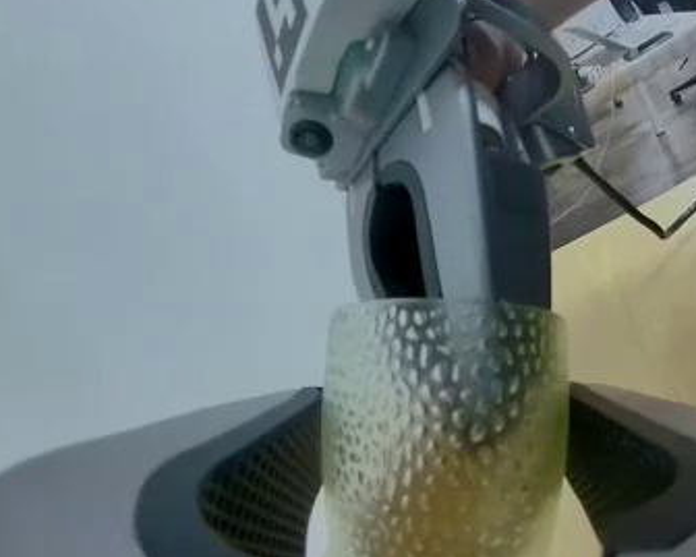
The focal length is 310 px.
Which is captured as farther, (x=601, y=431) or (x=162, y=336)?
(x=162, y=336)

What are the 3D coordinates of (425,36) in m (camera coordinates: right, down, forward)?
(0.019, -0.072, 0.074)

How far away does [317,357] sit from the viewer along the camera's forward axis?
52.0 centimetres

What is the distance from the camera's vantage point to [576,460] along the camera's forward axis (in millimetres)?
65

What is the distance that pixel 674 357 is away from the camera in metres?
0.18

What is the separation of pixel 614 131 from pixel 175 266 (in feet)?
8.09

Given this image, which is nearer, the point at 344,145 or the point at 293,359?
the point at 344,145

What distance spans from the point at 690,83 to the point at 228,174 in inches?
102.90

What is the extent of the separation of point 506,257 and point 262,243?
50.0cm

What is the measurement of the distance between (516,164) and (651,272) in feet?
1.11

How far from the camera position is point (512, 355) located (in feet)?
0.20

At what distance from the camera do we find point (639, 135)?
1241 mm

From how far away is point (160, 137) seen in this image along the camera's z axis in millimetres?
474

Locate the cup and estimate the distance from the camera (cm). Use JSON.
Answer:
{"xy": [444, 402], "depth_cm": 6.5}

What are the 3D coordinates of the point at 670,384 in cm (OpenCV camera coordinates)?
(26.6, 10.6, 17.5)

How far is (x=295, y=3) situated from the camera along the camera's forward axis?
0.09 m

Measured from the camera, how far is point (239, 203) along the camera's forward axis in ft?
1.74

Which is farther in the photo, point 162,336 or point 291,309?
point 291,309
